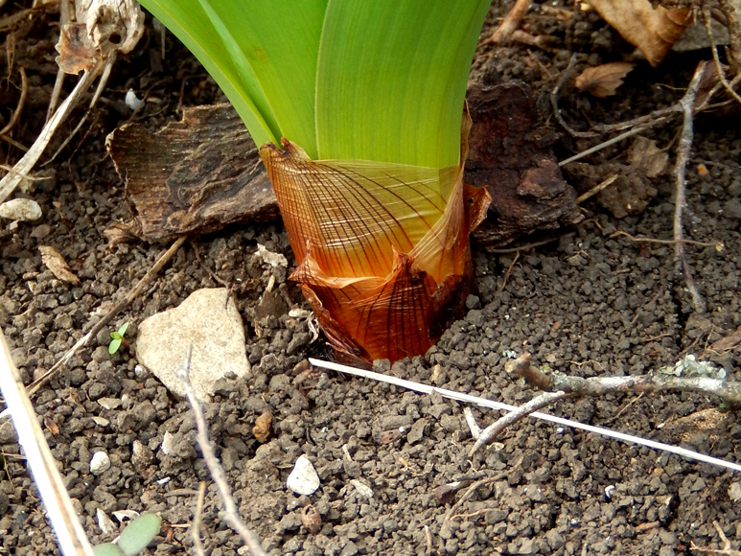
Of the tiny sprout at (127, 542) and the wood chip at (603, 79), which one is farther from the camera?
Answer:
the wood chip
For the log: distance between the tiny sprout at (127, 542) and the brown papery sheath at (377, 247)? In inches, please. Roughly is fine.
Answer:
3 in
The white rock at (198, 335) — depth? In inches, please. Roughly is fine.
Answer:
11 in
